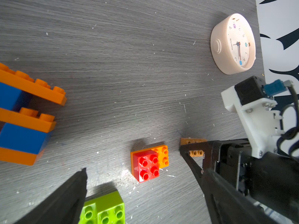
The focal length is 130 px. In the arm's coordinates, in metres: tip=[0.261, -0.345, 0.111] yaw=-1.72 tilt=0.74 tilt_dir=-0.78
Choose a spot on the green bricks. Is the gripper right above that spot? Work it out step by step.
Green bricks: at (103, 209)
Going straight down, the gripper lands at: (109, 153)
Offset right in the image: about -0.012 m
Offset up in the image: about -0.053 m
Image right, in the arm's axes = (cos(yaw), sin(yaw)) = (cos(-1.72), sin(-1.72)) = (-0.149, -0.989)
Image up, in the arm's axes = (-sin(yaw), cos(yaw)) = (0.989, -0.149)
Move = offset right * image right + offset up * image up = -0.012 * (-0.149, -0.989) + (-0.053) * (0.989, -0.149) = (-0.051, 0.020) m
New position = tip + move = (0.261, -0.345) + (-0.051, 0.020) = (0.210, -0.325) m
Length of the move = sqrt((-0.051)^2 + 0.020^2) = 0.055 m
Lined up (within 0.02 m)? 0.055 >= 0.02, so no
